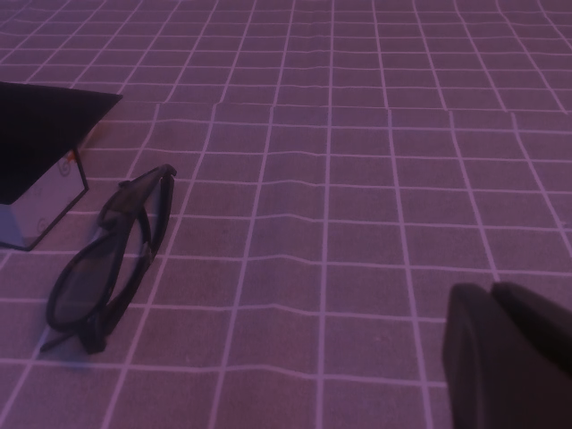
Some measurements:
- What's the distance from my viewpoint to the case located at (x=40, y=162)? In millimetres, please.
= 341
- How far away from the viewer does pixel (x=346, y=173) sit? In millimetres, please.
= 394
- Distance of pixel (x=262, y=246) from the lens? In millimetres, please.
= 334
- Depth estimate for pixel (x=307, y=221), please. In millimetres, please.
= 352
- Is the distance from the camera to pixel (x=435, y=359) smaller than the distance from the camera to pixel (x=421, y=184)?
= yes
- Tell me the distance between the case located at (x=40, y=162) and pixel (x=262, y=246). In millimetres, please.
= 149
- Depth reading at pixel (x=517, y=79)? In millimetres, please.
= 513
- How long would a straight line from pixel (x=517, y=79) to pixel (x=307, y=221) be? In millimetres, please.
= 295
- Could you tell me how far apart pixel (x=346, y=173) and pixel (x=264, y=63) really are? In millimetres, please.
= 210
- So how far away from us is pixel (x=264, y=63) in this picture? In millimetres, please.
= 549
